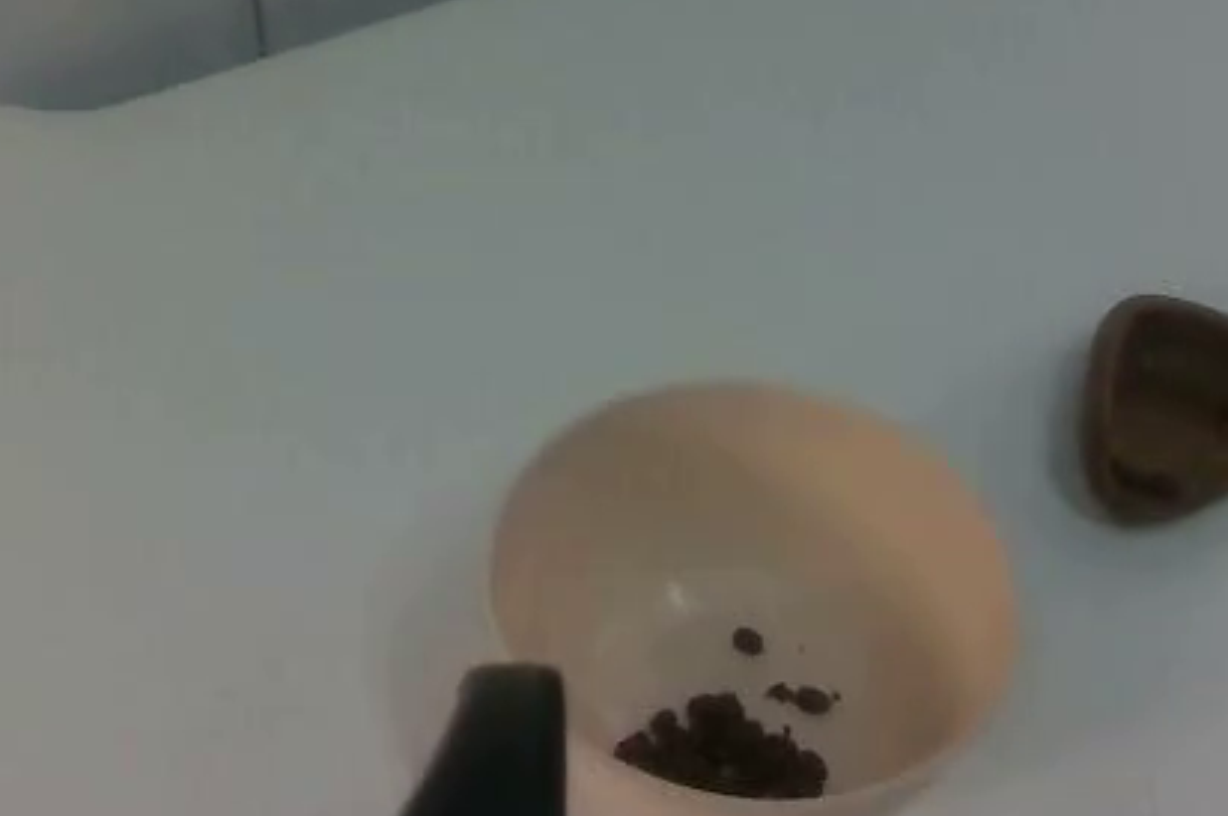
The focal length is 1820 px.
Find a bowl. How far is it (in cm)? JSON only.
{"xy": [692, 519], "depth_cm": 57.0}
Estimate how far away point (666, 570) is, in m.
0.576
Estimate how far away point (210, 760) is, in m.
0.535
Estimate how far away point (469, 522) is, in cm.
60.0
